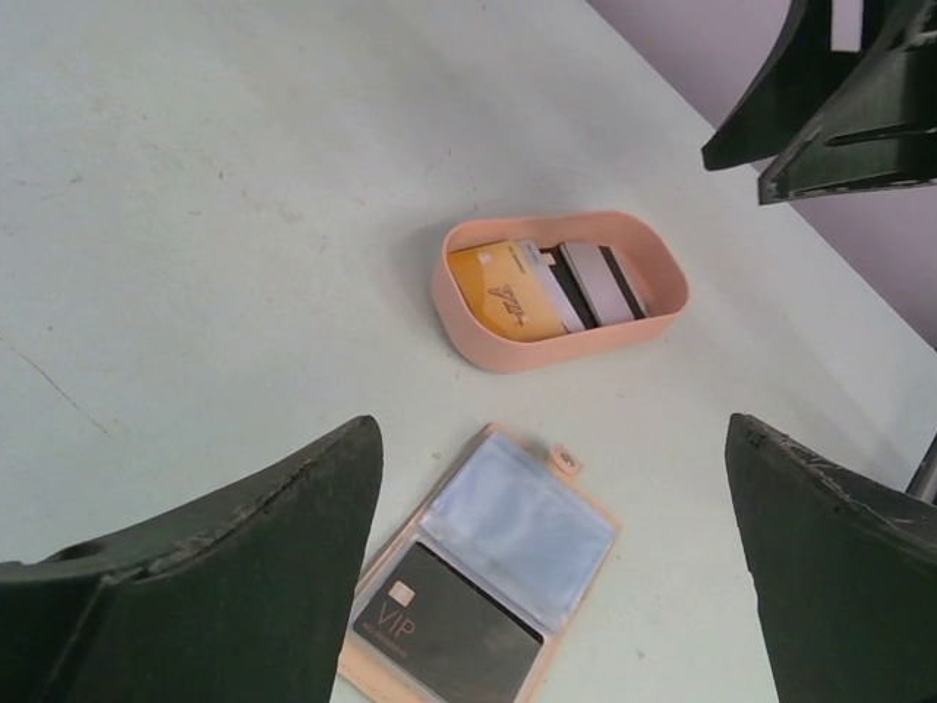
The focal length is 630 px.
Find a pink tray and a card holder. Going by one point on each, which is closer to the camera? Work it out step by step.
Pink tray: pixel (502, 355), depth ~ 39.1 cm
Card holder: pixel (476, 585), depth ~ 32.7 cm
Comparison: 32.7 < 39.1
Closer: card holder
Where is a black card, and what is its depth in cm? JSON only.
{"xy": [438, 626], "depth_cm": 30.8}
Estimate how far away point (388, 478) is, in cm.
34.8
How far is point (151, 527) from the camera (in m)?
0.08
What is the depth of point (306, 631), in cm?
10.4
